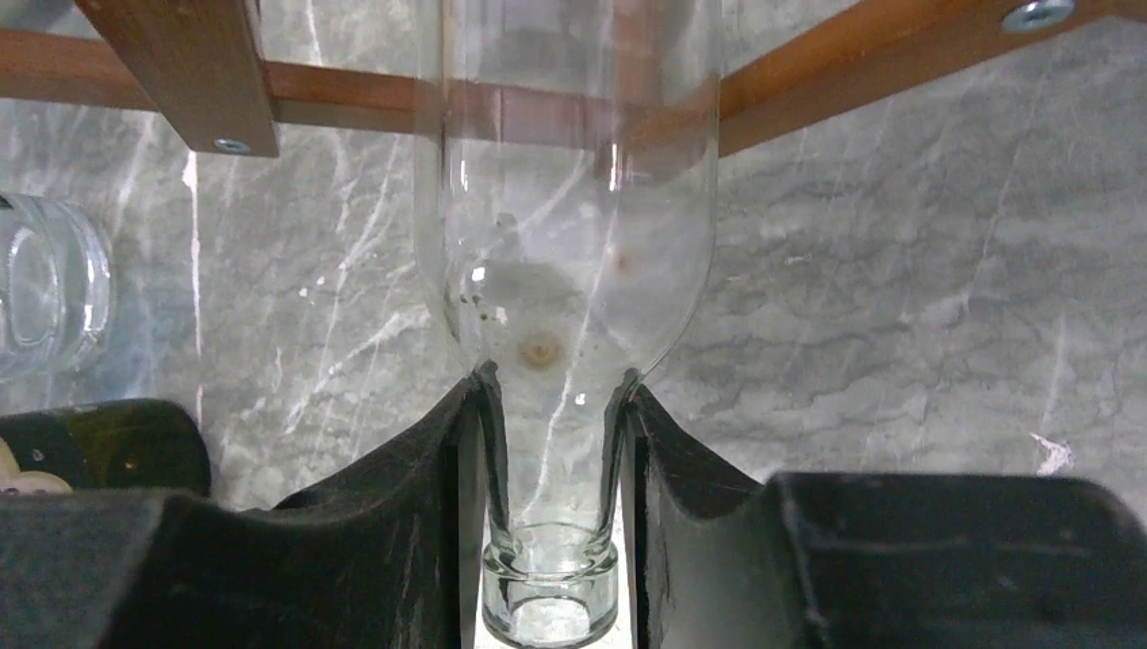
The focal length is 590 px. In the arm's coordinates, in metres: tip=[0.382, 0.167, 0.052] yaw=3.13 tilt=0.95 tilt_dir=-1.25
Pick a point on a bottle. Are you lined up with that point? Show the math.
Bottle: pixel (116, 445)
Where the gripper would land if lowered straight down: (622, 380)
Offset right in the picture ~ -0.211 m
Offset up in the picture ~ -0.032 m
Picture right, in the arm's axes = (cos(yaw), sin(yaw)) = (cos(3.13), sin(3.13)) = (-1.000, 0.012)
Picture up, in the arm's axes = (-sin(yaw), cos(yaw)) = (-0.012, -1.000)
Move = offset right * picture right + offset up * picture up = -0.211 * (-1.000, 0.012) + (-0.032) * (-0.012, -1.000) = (0.211, 0.029) m
Goal = tip + move = (0.382, 0.167) + (0.211, 0.029) = (0.593, 0.196) m
Distance to move = sqrt(0.211**2 + 0.029**2) = 0.213 m
Lined up (within 0.02 m)? 0.213 >= 0.02, so no
